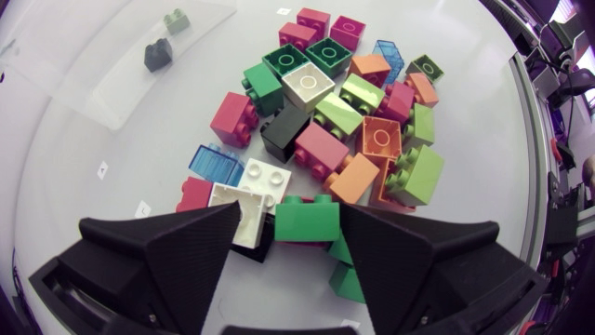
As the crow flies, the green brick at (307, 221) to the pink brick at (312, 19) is 187 millimeters.
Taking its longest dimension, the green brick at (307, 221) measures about 31 millimeters.
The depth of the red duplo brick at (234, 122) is 143 millimeters.
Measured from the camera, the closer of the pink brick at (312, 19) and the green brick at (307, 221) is the green brick.
